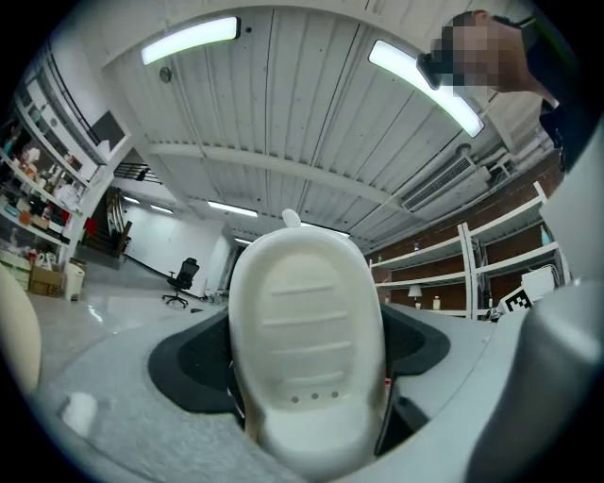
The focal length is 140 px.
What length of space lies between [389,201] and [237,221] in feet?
14.15

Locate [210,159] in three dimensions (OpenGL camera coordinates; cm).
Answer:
(-165.5, 138.1, -209.1)

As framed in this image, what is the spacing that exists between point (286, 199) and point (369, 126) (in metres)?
2.06

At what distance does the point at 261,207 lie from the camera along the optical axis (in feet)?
11.20

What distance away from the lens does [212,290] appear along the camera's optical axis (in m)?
4.30

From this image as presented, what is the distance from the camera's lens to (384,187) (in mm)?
2068

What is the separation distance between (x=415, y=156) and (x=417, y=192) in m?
0.56

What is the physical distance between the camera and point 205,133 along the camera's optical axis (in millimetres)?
1594

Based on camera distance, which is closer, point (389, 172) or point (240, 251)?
point (389, 172)

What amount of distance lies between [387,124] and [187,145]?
294.3 cm

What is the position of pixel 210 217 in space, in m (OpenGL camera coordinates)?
(-3.127, 0.661, -4.282)

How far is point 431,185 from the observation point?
1.49m

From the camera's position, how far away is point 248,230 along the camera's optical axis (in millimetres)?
5141

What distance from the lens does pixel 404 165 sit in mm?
1593

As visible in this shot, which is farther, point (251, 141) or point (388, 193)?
point (388, 193)

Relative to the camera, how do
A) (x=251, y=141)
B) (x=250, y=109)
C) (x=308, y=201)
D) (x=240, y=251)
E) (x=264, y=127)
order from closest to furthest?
(x=250, y=109)
(x=264, y=127)
(x=251, y=141)
(x=308, y=201)
(x=240, y=251)

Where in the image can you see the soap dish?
[307,341]

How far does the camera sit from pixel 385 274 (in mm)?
2944
